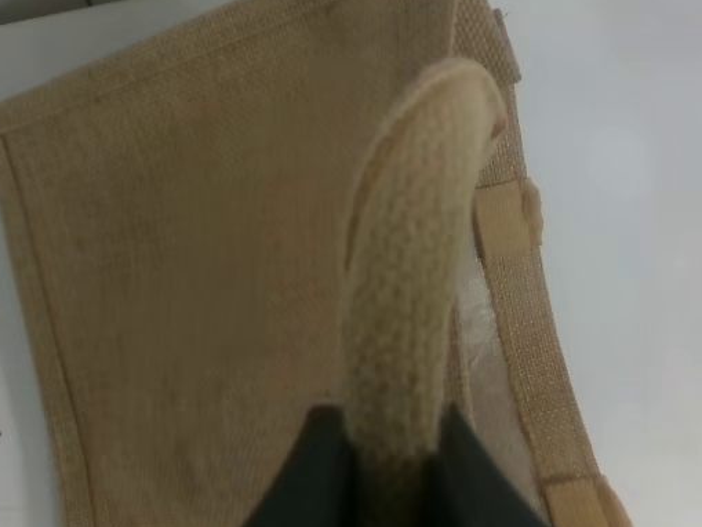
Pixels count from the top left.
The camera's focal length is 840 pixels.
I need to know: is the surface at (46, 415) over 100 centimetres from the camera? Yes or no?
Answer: no
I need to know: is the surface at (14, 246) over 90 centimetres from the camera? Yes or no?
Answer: no
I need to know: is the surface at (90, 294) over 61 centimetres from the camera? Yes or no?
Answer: no
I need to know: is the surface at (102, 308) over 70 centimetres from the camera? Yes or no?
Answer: no
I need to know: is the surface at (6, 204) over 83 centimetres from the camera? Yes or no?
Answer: no
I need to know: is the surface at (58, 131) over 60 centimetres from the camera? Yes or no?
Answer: no
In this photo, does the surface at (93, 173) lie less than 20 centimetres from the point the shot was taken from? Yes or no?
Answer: no
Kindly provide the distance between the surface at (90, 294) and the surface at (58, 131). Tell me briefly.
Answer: It comes to 8.0 centimetres.
